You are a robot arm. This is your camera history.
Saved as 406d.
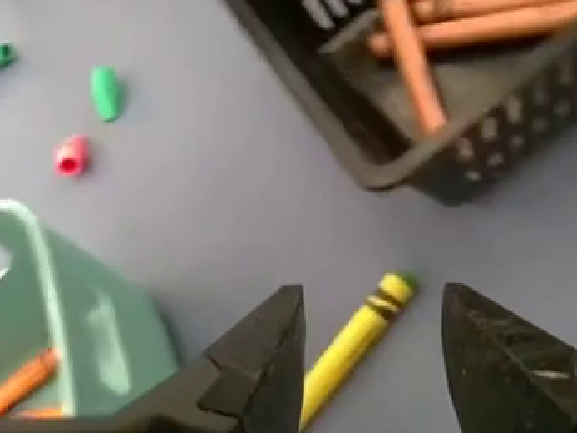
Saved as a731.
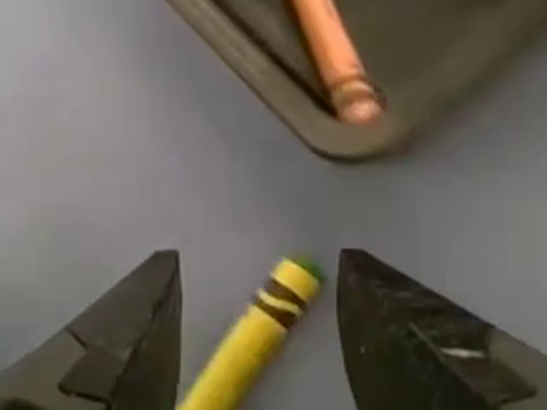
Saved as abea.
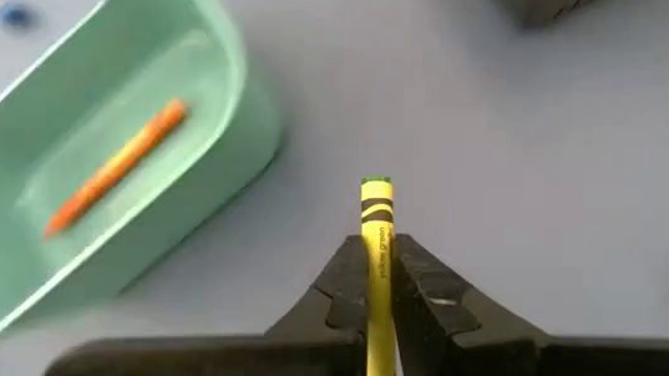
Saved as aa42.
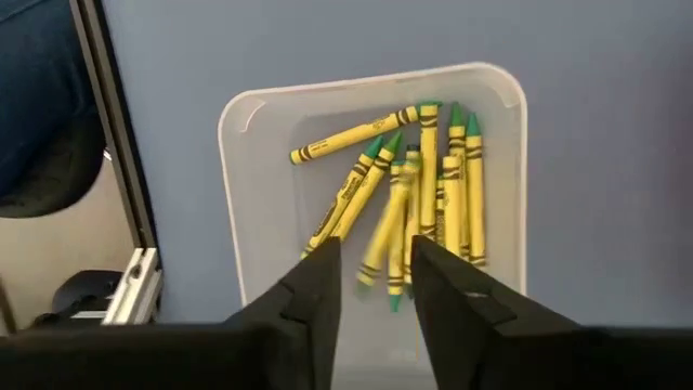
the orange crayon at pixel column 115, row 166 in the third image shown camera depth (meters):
0.198
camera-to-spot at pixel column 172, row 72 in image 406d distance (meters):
0.248
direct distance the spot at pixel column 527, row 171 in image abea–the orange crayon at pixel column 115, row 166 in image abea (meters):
0.186
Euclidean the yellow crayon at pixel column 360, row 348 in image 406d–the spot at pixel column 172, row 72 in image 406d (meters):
0.159
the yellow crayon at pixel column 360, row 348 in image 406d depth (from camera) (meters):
0.147
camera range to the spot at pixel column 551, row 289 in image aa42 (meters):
0.195
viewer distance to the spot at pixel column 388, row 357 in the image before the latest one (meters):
0.088
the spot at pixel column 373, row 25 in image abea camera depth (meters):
0.181
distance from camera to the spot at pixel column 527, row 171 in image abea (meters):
0.154
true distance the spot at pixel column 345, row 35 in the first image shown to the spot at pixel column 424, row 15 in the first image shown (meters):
0.032
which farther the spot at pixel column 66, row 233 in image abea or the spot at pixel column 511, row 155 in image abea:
spot at pixel column 66, row 233 in image abea
